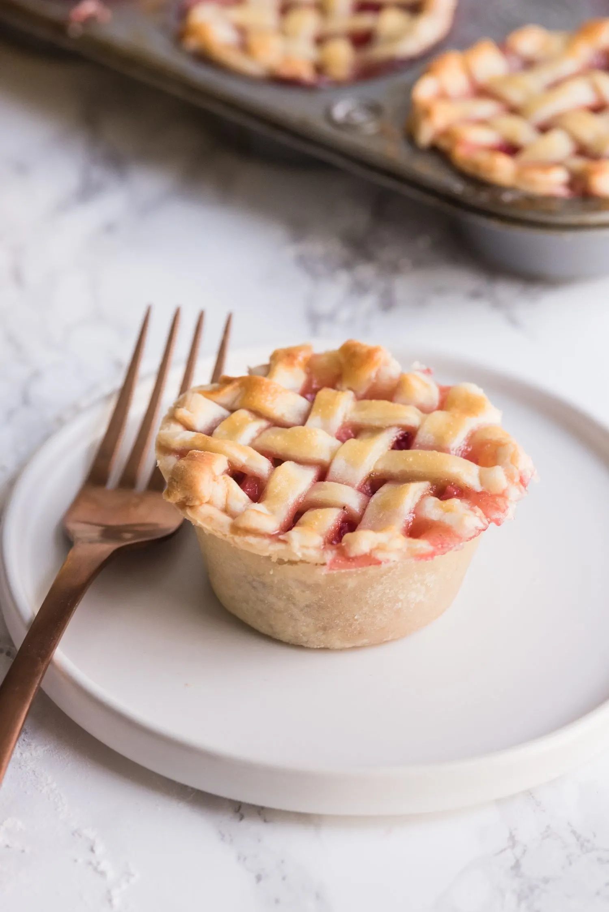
Length of the golden brown crust at (340, 458) (millimeters)? No need to be exact. -> 80 millimetres.
Depth-wise, the pie crust base or the fork tine at (117, 413): which comes first? -> The pie crust base.
Along the viewing direction, how far away is the golden brown crust at (340, 458) (millimeters)? No need to be exact. -> 337 millimetres.
Width across the fork tine at (117, 413), please. I need it in millimeters. No need to be exact. -> 3 millimetres.
What's the distance between the fork tine at (117, 413) and the pie crust base at (332, 596) (millimeters)? No need to be exact. -> 85 millimetres.
